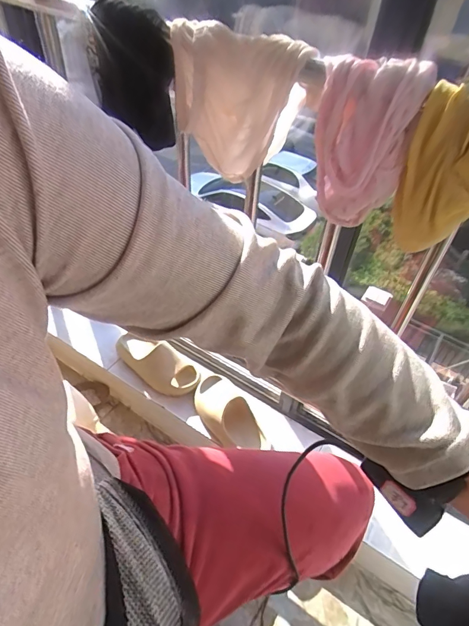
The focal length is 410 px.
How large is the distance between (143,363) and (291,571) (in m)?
0.693

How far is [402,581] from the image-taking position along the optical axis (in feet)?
3.000

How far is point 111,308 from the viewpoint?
26.4 cm

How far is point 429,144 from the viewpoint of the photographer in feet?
1.454

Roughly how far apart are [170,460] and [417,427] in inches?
13.33

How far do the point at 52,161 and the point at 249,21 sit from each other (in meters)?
0.592

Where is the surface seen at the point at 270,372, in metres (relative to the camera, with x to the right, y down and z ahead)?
(0.031, 0.051, 0.352)

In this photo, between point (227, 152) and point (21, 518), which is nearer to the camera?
point (21, 518)

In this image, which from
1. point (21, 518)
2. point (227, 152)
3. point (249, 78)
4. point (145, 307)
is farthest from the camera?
point (227, 152)

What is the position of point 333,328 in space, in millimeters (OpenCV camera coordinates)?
(72, 11, 298)

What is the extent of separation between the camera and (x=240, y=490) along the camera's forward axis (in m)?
0.498

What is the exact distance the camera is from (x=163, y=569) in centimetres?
36.1

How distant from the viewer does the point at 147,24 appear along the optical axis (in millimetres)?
559

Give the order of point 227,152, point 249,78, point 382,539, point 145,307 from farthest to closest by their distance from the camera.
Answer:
point 382,539 > point 227,152 > point 249,78 > point 145,307

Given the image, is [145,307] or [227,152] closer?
[145,307]

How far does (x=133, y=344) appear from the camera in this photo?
113.9 cm

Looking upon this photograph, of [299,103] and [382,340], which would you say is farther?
[299,103]

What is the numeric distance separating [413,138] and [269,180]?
27.9 cm

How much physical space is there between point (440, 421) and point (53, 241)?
0.271m

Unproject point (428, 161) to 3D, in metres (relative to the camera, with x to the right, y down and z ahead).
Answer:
(0.214, -0.167, 0.452)

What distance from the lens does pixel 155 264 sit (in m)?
0.238

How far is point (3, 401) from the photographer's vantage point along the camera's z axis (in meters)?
0.190

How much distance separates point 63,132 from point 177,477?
0.422 meters
